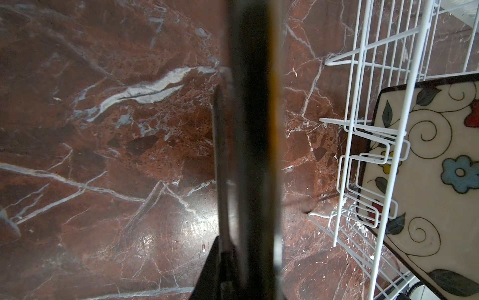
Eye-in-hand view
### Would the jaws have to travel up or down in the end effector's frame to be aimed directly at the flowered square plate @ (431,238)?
down

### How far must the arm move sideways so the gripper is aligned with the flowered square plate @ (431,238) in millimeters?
right 227 mm

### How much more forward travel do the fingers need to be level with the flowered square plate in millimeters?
68 mm

